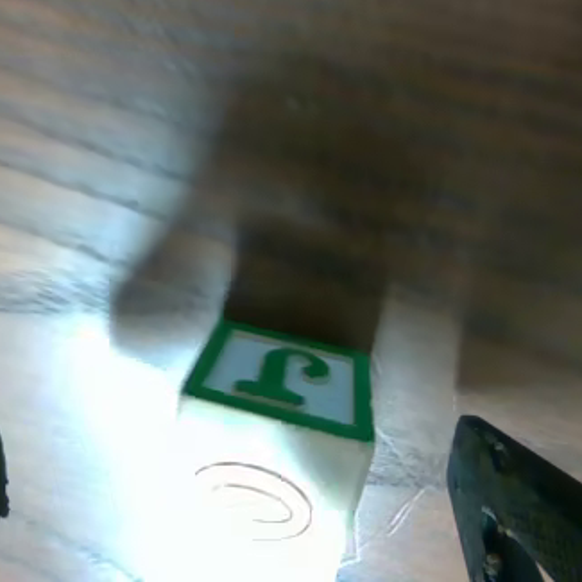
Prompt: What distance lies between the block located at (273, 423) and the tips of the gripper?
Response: 1.6 cm

